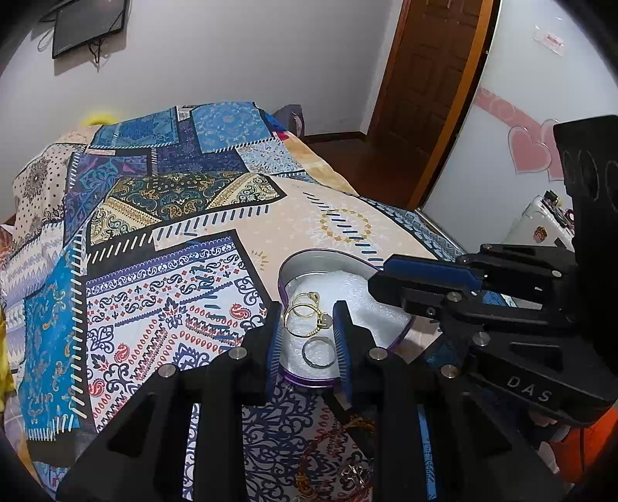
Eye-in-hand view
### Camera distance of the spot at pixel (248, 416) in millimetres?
I'd estimate 121 millimeters.

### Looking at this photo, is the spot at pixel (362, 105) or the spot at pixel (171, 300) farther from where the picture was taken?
The spot at pixel (362, 105) is deeper.

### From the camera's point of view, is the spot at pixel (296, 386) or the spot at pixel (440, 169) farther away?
The more distant is the spot at pixel (440, 169).

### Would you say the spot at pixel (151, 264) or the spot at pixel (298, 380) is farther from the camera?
Farther: the spot at pixel (151, 264)

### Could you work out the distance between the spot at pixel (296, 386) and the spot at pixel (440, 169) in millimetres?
Just about 1202 millimeters.

